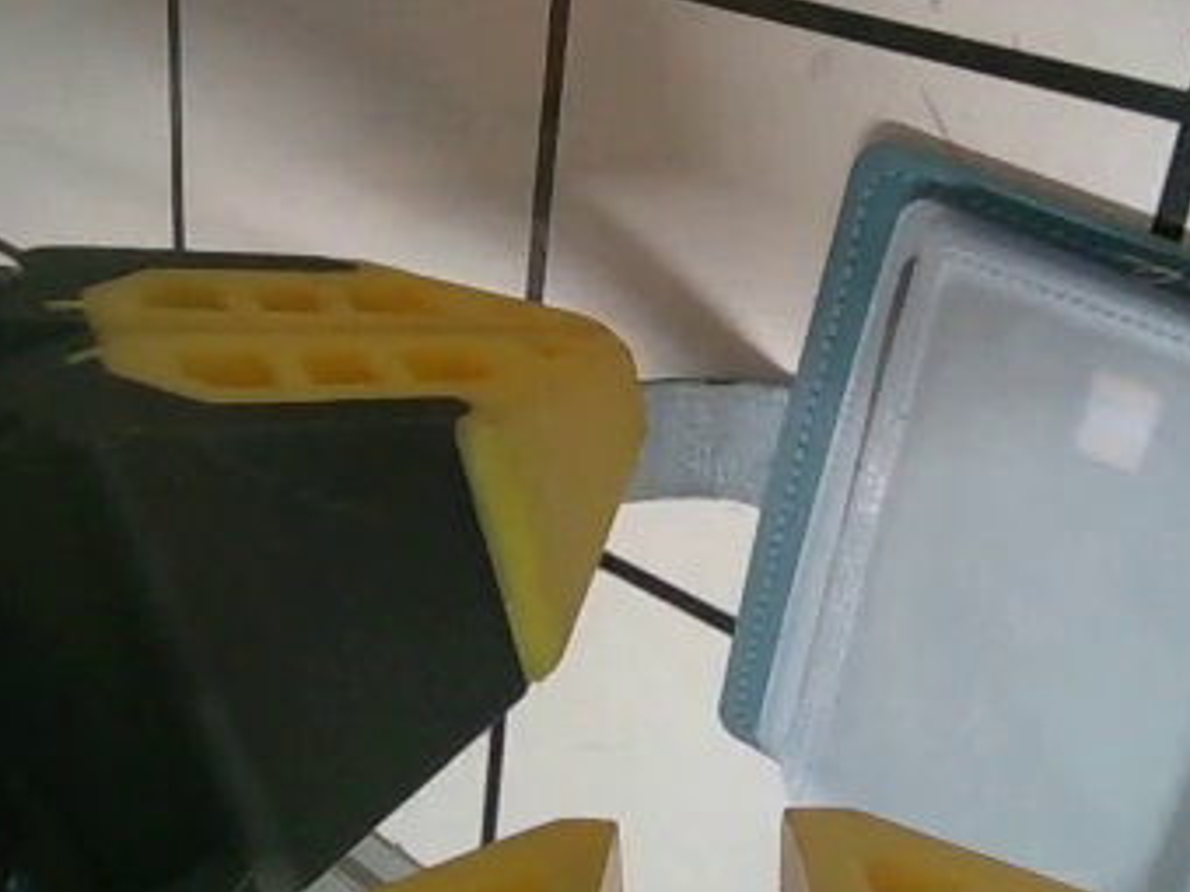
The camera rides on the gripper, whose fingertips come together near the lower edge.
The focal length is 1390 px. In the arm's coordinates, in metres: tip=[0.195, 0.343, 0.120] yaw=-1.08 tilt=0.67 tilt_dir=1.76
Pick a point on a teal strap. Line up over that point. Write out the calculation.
Teal strap: at (701, 442)
Spot straight below the gripper: (1181, 481)
Error right in the image: about -0.078 m
Error up in the image: about -0.012 m, after correcting for the viewing angle (in raw pixels, the point is above the landing spot)
Image right, in the arm's axes = (cos(yaw), sin(yaw)) = (cos(-1.08), sin(-1.08)) = (0.471, -0.882)
Image up, in the arm's axes = (-sin(yaw), cos(yaw)) = (0.882, 0.471)
Move = error right * image right + error up * image up = -0.078 * (0.471, -0.882) + (-0.012) * (0.882, 0.471) = (-0.047, 0.063) m
Goal = tip + move = (0.195, 0.343) + (-0.047, 0.063) = (0.148, 0.406) m
Distance to move = sqrt((-0.047)^2 + 0.063^2) = 0.079 m
Lined up before the move (within 0.02 m)? 0.079 >= 0.02, so no
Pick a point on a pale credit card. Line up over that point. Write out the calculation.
Pale credit card: at (1093, 543)
Spot straight below the gripper: (1181, 481)
Error right in the image: about -0.011 m
Error up in the image: about -0.011 m
Image right, in the arm's axes = (cos(yaw), sin(yaw)) = (cos(-1.08), sin(-1.08)) = (0.471, -0.882)
Image up, in the arm's axes = (-sin(yaw), cos(yaw)) = (0.882, 0.471)
Move = error right * image right + error up * image up = -0.011 * (0.471, -0.882) + (-0.011) * (0.882, 0.471) = (-0.015, 0.005) m
Goal = tip + move = (0.195, 0.343) + (-0.015, 0.005) = (0.180, 0.348) m
Distance to move = sqrt((-0.015)^2 + 0.005^2) = 0.016 m
Lined up before the move (within 0.02 m)? 0.016 < 0.02, so yes
